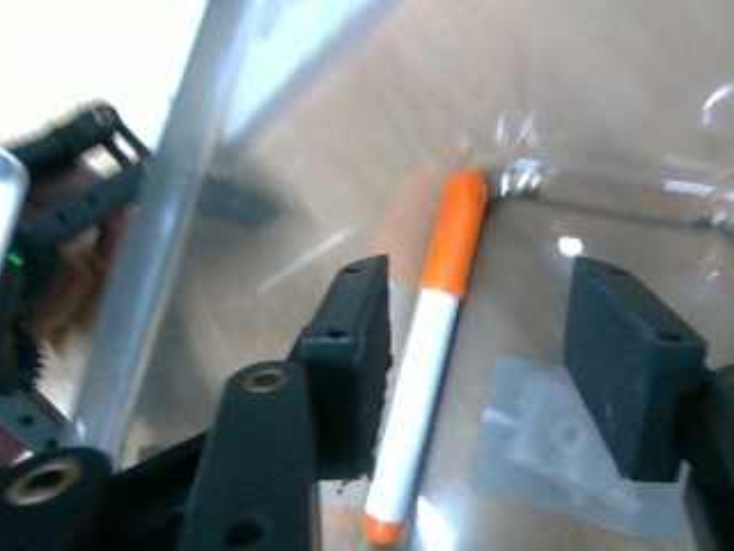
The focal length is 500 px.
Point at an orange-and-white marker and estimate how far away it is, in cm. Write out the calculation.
Position in the image: (427, 354)
Opposite edges: (404, 352), (446, 362)
Size in the image = sqrt((446 - 404)^2 + (362 - 352)^2) = 43 px
Actual size ≈ 1.6 cm
Depth = focal length * actual size / size in the image = 500 * 1.6 / 43 = 18.6 cm
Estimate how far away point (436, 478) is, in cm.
18.6
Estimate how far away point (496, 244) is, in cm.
19.5
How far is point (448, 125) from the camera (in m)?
0.208
